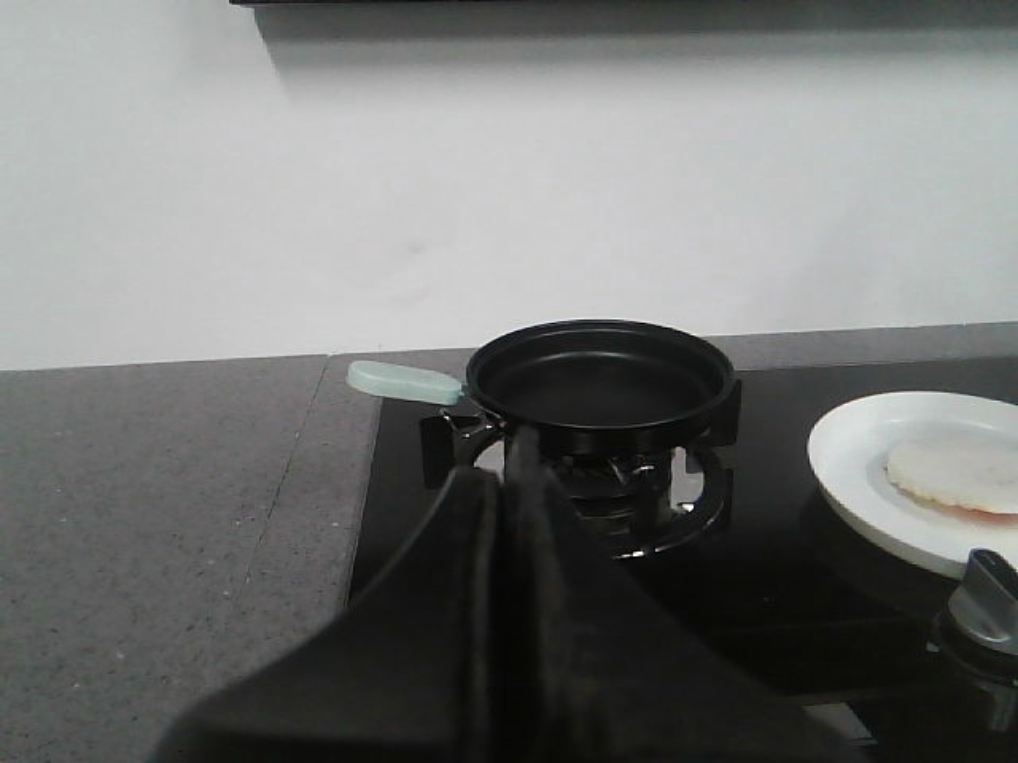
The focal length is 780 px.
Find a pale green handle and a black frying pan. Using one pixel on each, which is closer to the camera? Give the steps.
Pale green handle: at (384, 380), depth: about 41.3 cm
Black frying pan: at (606, 388), depth: about 54.2 cm
Comparison: 41.3 < 54.2
Answer: pale green handle
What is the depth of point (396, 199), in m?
0.716
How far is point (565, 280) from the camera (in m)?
0.761
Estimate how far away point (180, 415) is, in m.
0.650
